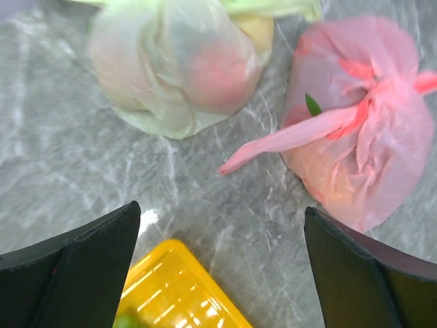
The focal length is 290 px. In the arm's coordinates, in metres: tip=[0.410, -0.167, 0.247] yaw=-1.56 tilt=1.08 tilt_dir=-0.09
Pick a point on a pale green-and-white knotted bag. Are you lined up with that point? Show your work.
Pale green-and-white knotted bag: at (176, 66)
Where the gripper would land if lowered straight down: (195, 223)
Gap right in the picture ≈ -0.033 m
Gap up in the picture ≈ 0.165 m
Picture right, in the arm's axes = (cos(yaw), sin(yaw)) = (cos(-1.56), sin(-1.56)) = (0.011, -1.000)
Picture up, in the arm's axes = (-sin(yaw), cos(yaw)) = (1.000, 0.011)
Move = gap right · picture right + gap up · picture up = -0.033 · (0.011, -1.000) + 0.165 · (1.000, 0.011) = (0.165, 0.035) m
Target = tip + move = (0.410, -0.167) + (0.165, 0.035) = (0.575, -0.132) m
Length of the move = √(0.165² + 0.035²) = 0.169 m
Lined up (within 0.02 m)? 0.169 ≥ 0.02, so no
